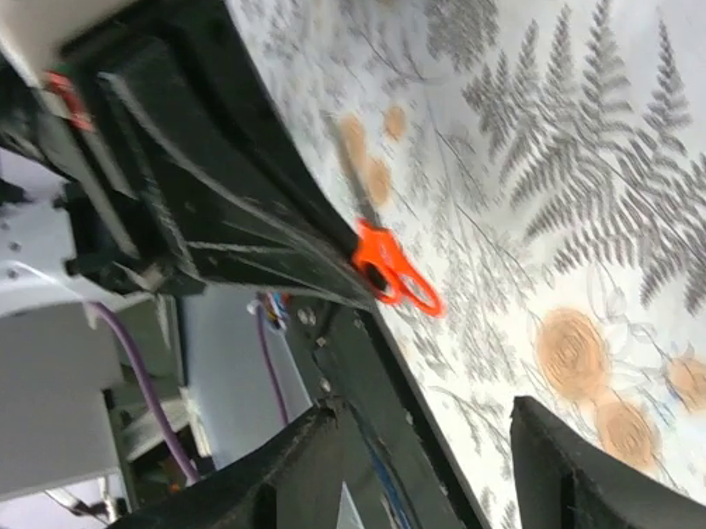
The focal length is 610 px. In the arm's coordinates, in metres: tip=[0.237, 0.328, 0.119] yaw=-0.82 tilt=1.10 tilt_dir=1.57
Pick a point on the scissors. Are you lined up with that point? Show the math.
Scissors: at (378, 257)
Spot straight below the gripper: (696, 341)
Offset right in the picture ≈ -0.084 m
Offset up in the picture ≈ 0.028 m
Picture right, in the arm's axes = (cos(yaw), sin(yaw)) = (cos(-0.82), sin(-0.82)) = (0.682, -0.731)
Picture up, in the arm's axes = (-sin(yaw), cos(yaw)) = (0.731, 0.682)
Move = offset right × picture right + offset up × picture up = -0.084 × (0.682, -0.731) + 0.028 × (0.731, 0.682) = (-0.037, 0.081) m
Target = tip + move = (0.237, 0.328) + (-0.037, 0.081) = (0.200, 0.409) m
Length of the move = √((-0.037)² + 0.081²) = 0.089 m
Lined up (within 0.02 m)? 0.089 ≥ 0.02, so no
